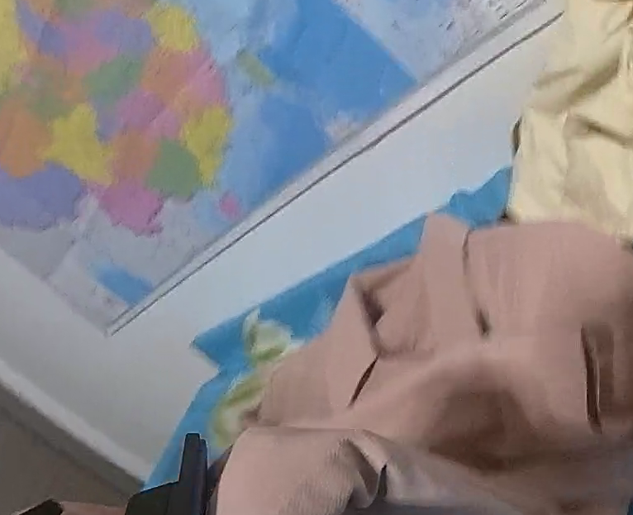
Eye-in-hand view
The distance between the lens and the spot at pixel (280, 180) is 20.1 in.
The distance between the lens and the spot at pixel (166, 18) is 15.8 in.
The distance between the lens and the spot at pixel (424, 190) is 18.0 in.
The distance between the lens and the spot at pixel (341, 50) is 15.0 in.
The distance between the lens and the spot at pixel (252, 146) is 19.3 in.
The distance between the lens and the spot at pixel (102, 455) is 57.2 in.
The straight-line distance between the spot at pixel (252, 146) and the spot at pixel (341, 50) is 5.9 in.
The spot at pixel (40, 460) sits 51.8 in from the camera.
